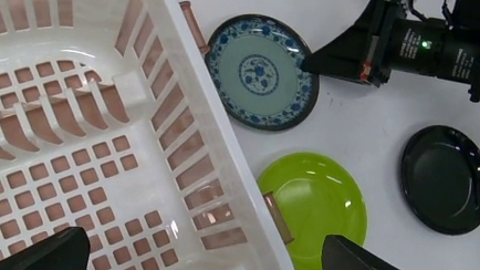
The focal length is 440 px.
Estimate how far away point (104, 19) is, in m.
0.42
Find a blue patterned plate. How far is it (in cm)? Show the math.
Location: (256, 54)
Endpoints: (242, 15), (284, 129)
Size in the image = √((284 − 242)² + (129 − 15)²) = 121 px
True size ≈ 14.9 cm
Distance = focal length × true size ÷ size in the image = 440 × 14.9 ÷ 121 = 54.2 cm
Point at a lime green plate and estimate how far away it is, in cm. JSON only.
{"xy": [316, 195], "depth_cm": 52.4}
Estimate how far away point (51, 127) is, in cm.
40.8
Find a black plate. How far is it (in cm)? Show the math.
Location: (445, 175)
Endpoints: (446, 126), (446, 234)
Size in the image = 234 − 126 = 108 px
True size ≈ 14.7 cm
Distance = focal length × true size ÷ size in the image = 440 × 14.7 ÷ 108 = 59.9 cm
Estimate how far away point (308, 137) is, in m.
0.54
